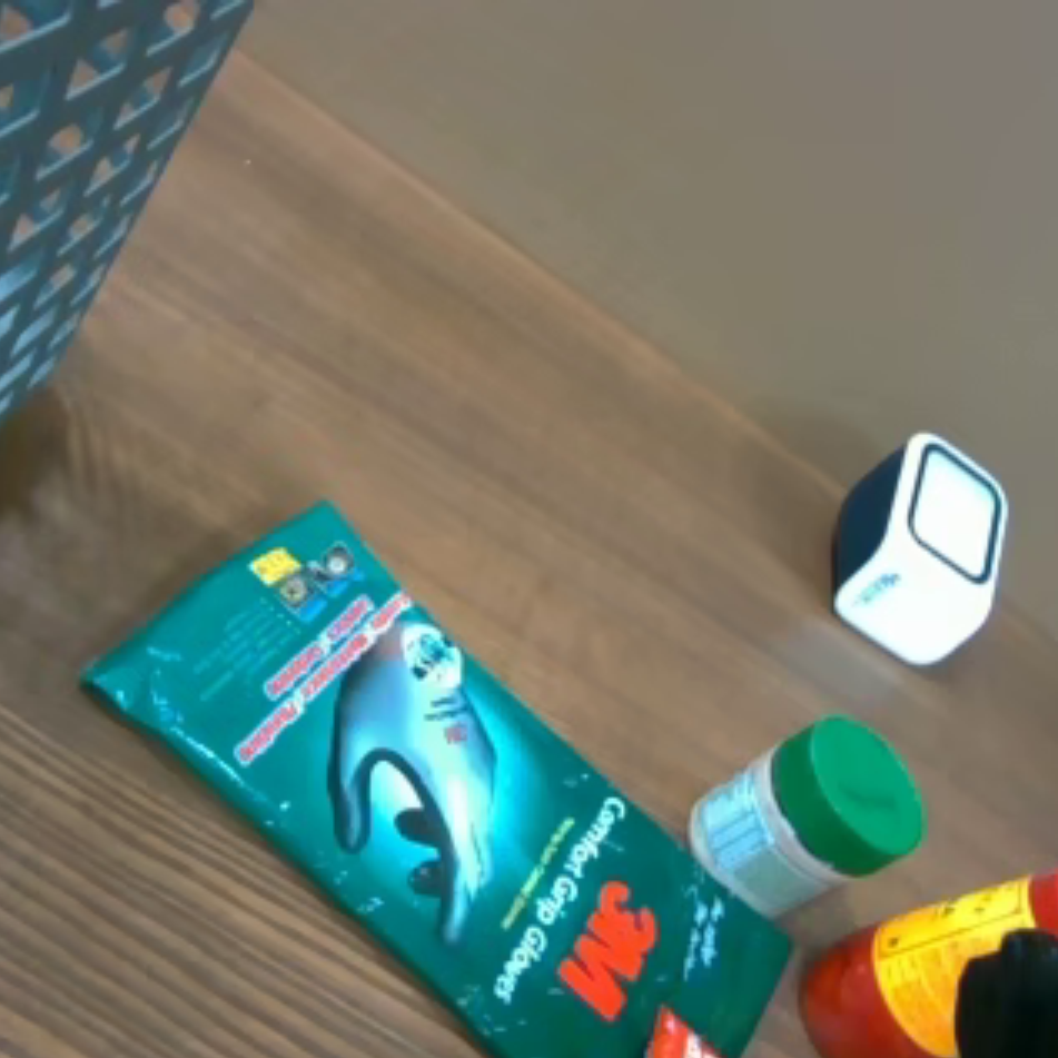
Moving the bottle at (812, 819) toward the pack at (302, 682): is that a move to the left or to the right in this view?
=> Left.
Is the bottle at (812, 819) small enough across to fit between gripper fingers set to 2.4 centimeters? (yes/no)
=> No.
